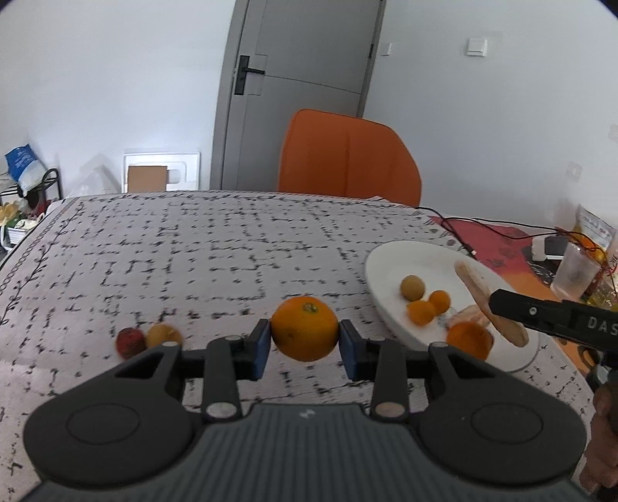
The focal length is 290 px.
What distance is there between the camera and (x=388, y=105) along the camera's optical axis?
1391 mm

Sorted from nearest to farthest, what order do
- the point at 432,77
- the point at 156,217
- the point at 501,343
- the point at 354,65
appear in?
1. the point at 501,343
2. the point at 156,217
3. the point at 432,77
4. the point at 354,65

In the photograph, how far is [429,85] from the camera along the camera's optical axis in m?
1.078

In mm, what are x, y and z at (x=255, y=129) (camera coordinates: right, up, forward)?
(-296, 735, 1508)

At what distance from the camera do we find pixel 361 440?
50mm

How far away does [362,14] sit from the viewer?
4.143 feet

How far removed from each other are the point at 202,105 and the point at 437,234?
1.433 meters

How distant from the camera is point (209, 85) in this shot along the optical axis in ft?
4.253

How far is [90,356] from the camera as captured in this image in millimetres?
159

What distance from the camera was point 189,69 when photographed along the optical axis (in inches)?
47.61

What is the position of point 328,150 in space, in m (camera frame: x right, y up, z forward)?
(0.060, 0.294, 0.749)

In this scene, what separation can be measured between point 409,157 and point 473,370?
34.33 inches

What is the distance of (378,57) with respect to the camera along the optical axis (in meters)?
1.403

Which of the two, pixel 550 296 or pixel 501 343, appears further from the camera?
pixel 550 296

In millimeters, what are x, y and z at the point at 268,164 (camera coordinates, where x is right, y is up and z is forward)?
(-231, 557, 1644)

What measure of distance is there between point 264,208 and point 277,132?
1.306m

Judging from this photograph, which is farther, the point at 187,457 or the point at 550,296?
the point at 550,296

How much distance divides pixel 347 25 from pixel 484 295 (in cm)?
180.2

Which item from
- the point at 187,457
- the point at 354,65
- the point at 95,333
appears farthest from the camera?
the point at 354,65

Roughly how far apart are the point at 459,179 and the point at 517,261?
633 mm

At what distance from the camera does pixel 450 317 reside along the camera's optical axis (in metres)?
0.276

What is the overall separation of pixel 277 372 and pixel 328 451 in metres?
0.156
